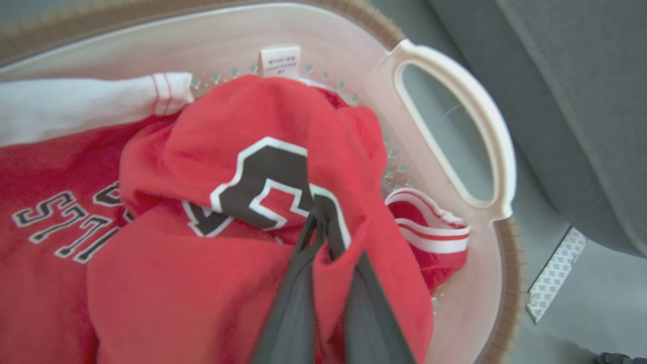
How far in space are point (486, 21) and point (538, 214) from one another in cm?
27.0

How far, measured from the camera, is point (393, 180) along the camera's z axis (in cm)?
18.3

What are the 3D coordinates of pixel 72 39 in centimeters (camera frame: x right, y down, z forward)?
(-11.1, -6.8, 10.1)

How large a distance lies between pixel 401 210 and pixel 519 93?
23.5 cm

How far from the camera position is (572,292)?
35.4cm

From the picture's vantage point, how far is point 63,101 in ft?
0.343

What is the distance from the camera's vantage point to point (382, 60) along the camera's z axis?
147 mm

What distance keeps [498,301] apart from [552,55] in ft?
0.832

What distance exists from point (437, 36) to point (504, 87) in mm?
117

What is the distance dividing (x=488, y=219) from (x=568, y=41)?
0.217 metres

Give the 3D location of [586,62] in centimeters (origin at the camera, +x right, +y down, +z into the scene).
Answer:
(24.0, -12.0, 21.2)

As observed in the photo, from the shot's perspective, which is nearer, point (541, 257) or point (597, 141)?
point (597, 141)

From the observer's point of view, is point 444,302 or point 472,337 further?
point 444,302

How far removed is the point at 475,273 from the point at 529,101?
0.801 feet

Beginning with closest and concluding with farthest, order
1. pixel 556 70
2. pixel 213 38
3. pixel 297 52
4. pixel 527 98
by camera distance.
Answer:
pixel 213 38 → pixel 297 52 → pixel 556 70 → pixel 527 98

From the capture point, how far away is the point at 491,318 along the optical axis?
12.7 centimetres

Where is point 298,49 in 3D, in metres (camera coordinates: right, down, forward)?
(-0.017, -0.097, 0.165)

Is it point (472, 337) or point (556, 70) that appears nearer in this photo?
point (472, 337)

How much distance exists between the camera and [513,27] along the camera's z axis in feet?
0.798

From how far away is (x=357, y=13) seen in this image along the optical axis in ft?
0.451

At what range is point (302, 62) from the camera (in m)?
0.173

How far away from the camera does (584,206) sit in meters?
0.281

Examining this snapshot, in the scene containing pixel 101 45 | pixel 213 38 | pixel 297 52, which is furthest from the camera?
pixel 297 52
